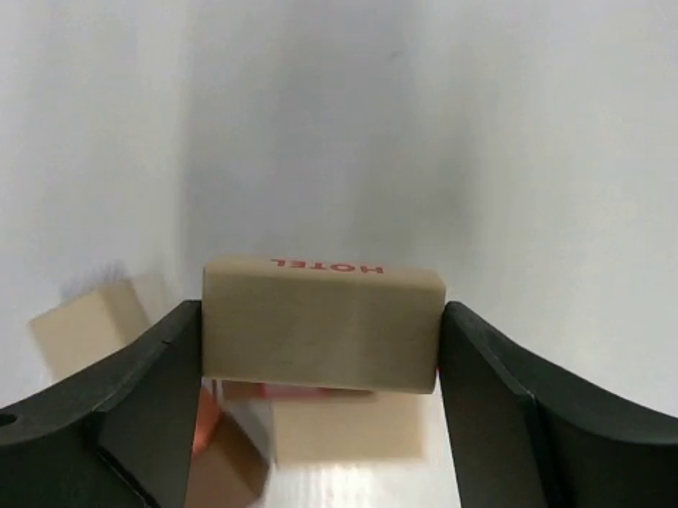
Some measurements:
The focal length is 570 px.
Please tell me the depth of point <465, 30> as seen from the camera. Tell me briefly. That's 22.8 cm.
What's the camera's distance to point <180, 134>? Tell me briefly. 23.1 cm, roughly.
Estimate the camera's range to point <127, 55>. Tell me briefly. Looks like 22.9 cm.
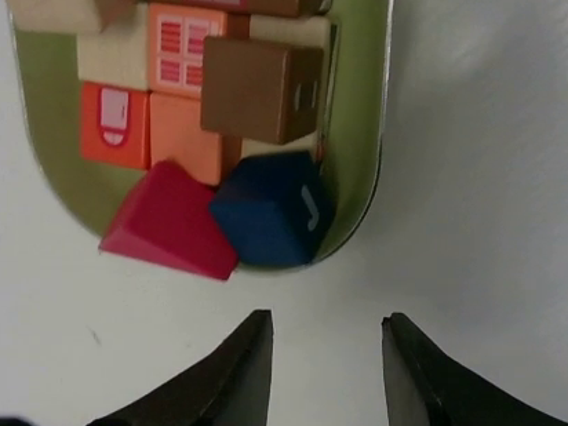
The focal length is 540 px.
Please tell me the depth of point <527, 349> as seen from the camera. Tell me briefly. That's 20.4 cm.
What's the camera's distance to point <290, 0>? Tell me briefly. 17.1 cm, roughly.
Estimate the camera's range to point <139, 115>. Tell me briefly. Looks like 20.6 cm.
